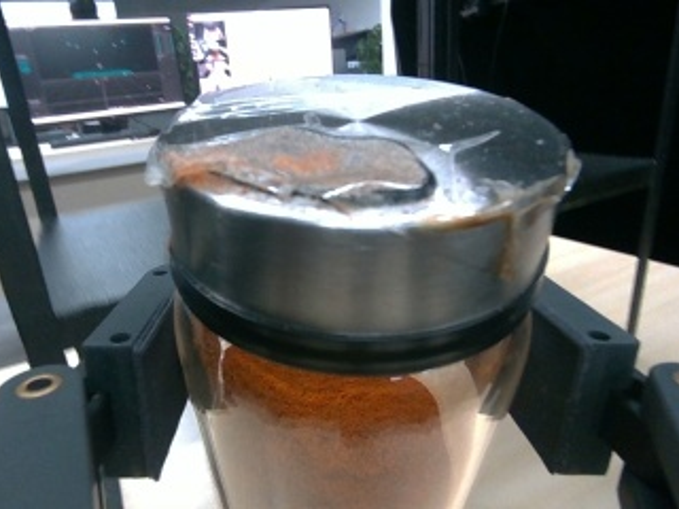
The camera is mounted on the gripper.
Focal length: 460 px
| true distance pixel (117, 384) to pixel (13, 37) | 6.3 feet |
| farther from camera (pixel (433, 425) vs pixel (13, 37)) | pixel (13, 37) |
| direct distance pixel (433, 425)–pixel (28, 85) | 6.3 feet |
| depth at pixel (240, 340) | 0.2 feet |
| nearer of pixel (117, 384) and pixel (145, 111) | pixel (117, 384) |
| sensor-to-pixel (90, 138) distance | 5.2 feet |
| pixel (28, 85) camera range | 5.0 feet |
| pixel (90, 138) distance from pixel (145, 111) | 0.9 feet |
